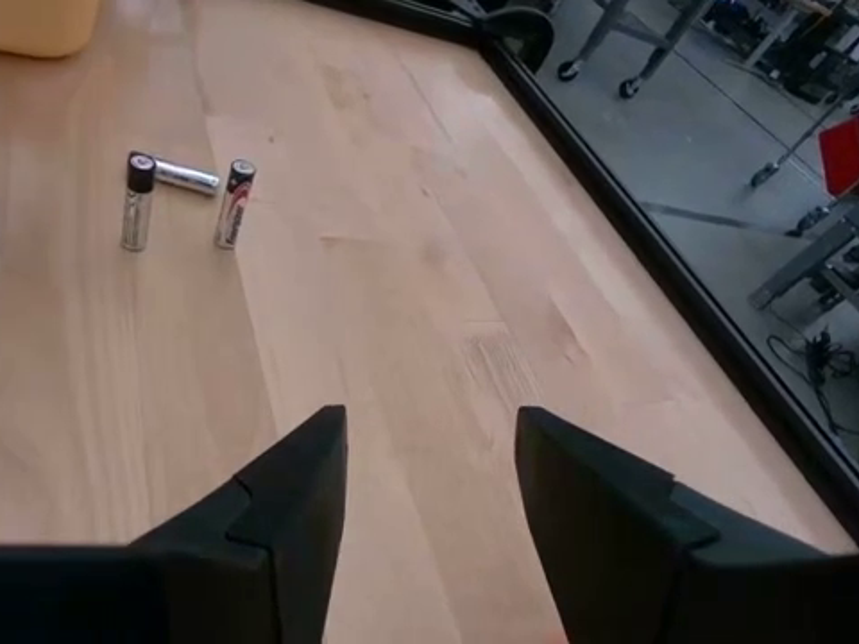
How would you describe where the silvery battery near [142, 163] is, relative to the fingers, on all three gripper axes? (in millimetres)
Answer:
left 97 millimetres, up 37 millimetres and forward 122 millimetres
